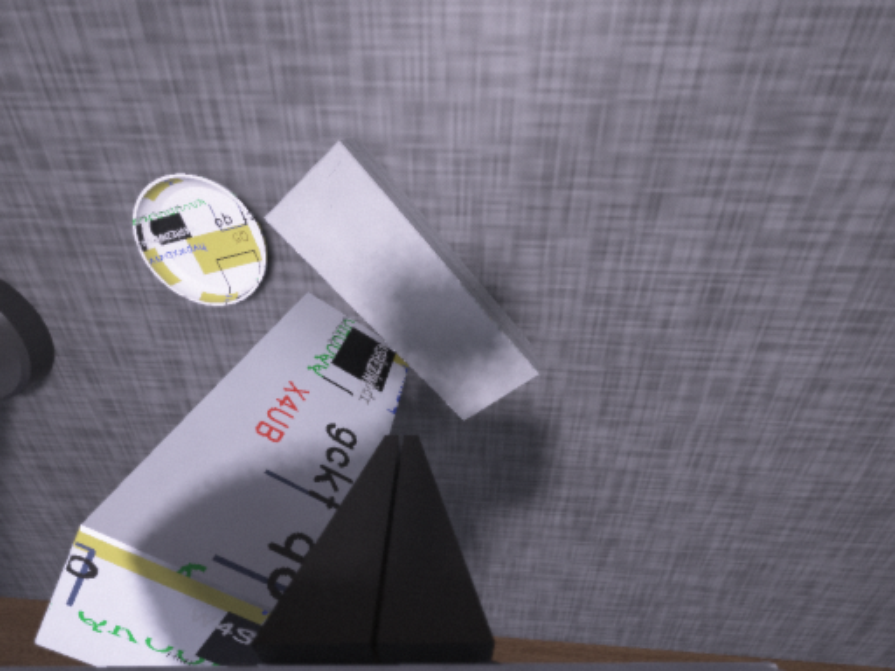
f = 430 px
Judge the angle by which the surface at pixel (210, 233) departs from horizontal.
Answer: 0 degrees
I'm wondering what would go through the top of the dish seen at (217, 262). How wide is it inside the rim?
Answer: 67 mm
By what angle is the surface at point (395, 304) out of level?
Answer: 0 degrees
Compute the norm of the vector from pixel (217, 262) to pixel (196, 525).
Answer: 162 mm
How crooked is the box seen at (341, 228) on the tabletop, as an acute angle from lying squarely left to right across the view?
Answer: 50 degrees
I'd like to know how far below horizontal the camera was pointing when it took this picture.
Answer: 63 degrees
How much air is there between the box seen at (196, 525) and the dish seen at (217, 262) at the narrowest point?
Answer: 23 mm
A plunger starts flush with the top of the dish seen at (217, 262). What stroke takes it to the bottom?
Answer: 9 mm
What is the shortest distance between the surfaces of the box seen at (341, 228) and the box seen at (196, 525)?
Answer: 10 mm
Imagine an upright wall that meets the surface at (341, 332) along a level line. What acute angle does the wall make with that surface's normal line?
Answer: 90 degrees
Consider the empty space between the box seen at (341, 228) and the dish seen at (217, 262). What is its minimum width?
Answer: 16 mm
